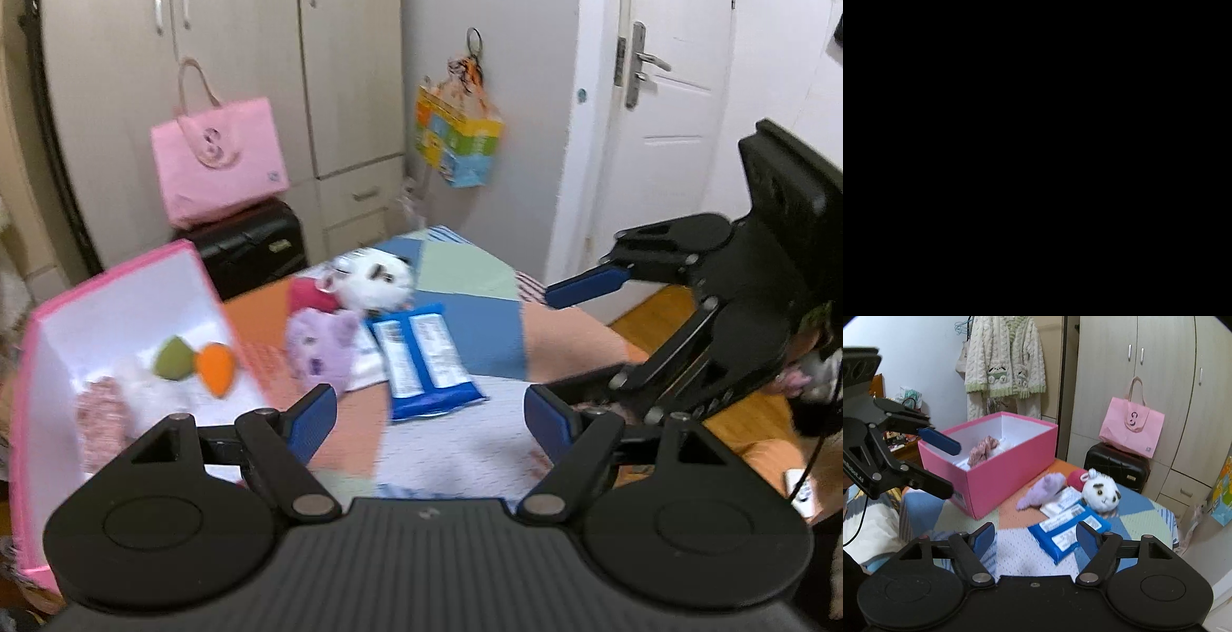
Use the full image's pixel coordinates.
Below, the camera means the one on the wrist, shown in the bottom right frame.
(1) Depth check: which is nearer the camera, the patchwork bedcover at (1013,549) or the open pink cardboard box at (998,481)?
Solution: The patchwork bedcover.
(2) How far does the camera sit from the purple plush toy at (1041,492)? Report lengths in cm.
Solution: About 31.5cm.
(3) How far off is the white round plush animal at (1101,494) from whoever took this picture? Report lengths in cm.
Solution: About 31.9cm.
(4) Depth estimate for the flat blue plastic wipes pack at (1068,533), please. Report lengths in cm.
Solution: About 29.1cm.
